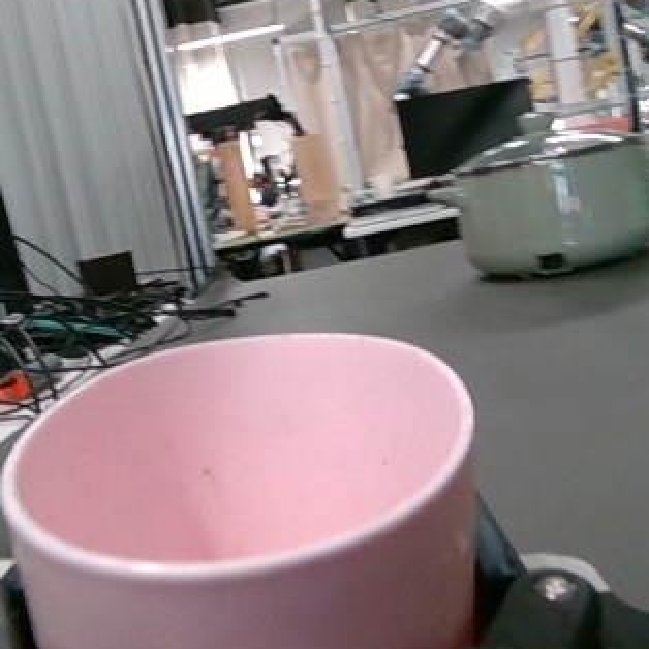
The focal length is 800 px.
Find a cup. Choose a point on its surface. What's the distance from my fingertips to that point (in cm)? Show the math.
Where the fingertips would meet: pixel (287, 544), depth: about 16.4 cm
Cup: pixel (240, 540), depth: about 14.4 cm
Ahead = object depth - fingertip depth = 14.4 - 16.4 = -2.0 cm
Right of the fingertips: about -0.7 cm
Down from the fingertips: about -0.9 cm
Distance = sqrt(ahead^2 + right^2 + down^2) = sqrt((-2.0)^2 + (-0.7)^2 + (-0.9)^2) = 2.3 cm
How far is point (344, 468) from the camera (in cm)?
14.2
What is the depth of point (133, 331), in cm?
115.6
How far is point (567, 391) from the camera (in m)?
0.52
